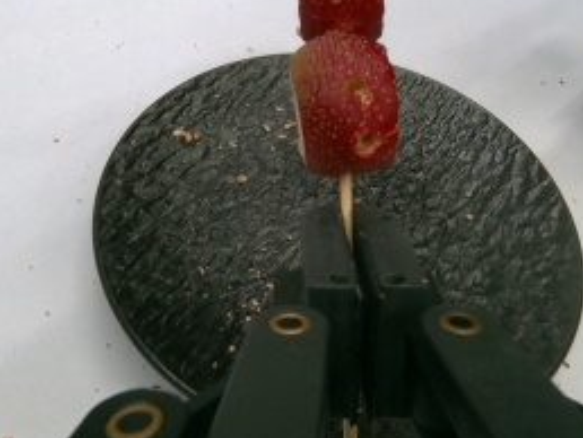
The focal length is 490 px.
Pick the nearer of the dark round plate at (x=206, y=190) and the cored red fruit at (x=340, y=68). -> The cored red fruit
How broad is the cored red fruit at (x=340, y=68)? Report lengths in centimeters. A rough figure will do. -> 2 centimeters
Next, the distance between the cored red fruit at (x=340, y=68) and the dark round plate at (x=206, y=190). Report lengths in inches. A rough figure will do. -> 6 inches
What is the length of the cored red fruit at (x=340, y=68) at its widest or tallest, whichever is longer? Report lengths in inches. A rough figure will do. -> 1 inch
